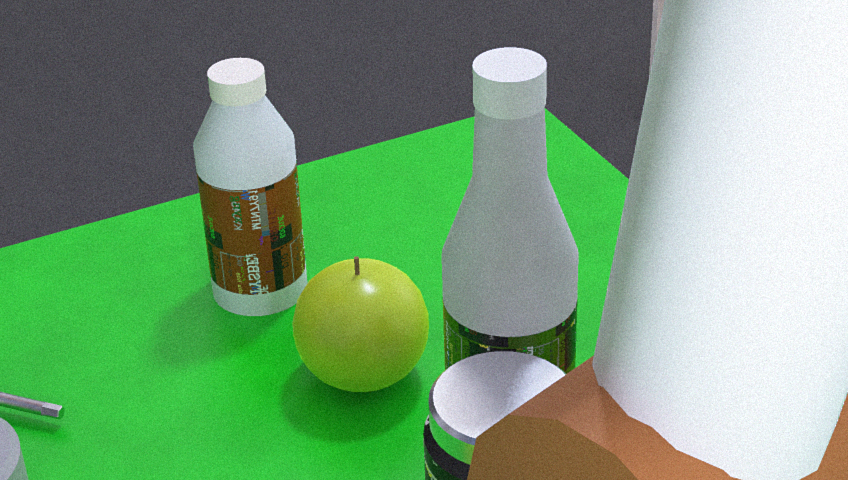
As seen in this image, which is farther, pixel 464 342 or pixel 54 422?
pixel 54 422

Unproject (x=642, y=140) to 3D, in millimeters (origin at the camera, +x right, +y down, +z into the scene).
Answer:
(62, -28, 439)

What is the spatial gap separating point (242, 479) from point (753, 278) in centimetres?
40.6

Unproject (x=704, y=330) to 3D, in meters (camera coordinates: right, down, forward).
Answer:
(0.079, 0.025, 0.436)

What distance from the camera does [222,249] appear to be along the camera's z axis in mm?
859

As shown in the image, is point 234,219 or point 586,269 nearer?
point 234,219

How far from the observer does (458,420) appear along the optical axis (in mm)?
629

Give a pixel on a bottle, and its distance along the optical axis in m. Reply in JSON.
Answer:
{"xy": [249, 194], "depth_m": 0.833}

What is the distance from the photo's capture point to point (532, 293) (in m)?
0.657

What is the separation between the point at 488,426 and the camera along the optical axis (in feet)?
2.050

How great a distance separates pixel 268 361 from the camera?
84.5 cm

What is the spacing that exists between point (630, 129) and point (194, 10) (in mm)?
974

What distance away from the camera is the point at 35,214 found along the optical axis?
2.525 m

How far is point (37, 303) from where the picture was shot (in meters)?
0.896

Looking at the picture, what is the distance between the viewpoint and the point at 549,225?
2.150ft

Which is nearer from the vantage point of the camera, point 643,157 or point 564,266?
point 643,157

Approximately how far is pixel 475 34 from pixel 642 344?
2587 mm

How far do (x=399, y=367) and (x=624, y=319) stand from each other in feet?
1.119
